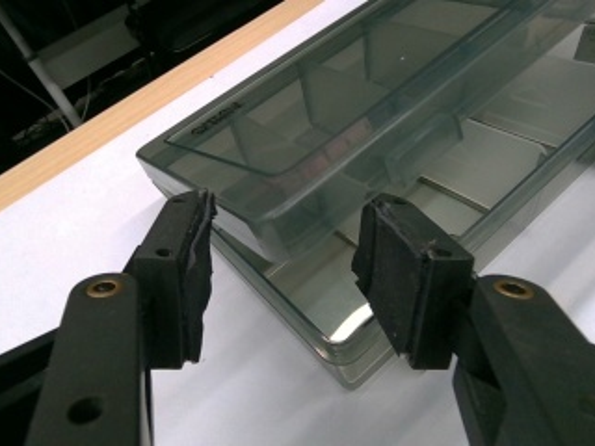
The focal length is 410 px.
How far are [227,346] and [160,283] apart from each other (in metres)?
0.10

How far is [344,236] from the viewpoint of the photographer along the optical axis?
181 millimetres

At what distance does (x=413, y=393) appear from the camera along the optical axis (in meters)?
0.14

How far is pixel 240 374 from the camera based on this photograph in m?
0.15

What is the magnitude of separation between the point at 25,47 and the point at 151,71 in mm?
437

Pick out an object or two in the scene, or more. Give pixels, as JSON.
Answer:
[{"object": "raised lid", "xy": [348, 103]}]

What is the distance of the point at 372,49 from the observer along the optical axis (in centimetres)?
22.6

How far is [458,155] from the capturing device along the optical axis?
204mm

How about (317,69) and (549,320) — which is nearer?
(549,320)

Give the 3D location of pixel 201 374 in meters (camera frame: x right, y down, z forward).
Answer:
(-0.038, 0.060, 0.156)

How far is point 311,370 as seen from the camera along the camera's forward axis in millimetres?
150

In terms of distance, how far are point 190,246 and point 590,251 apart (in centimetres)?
15.2

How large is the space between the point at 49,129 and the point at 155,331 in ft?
6.44

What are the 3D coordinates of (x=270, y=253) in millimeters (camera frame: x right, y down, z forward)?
(-8, 9, 116)

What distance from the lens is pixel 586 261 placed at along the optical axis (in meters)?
0.16

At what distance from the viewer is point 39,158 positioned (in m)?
0.34

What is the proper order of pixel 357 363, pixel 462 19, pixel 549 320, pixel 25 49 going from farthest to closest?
pixel 25 49 > pixel 462 19 > pixel 357 363 > pixel 549 320
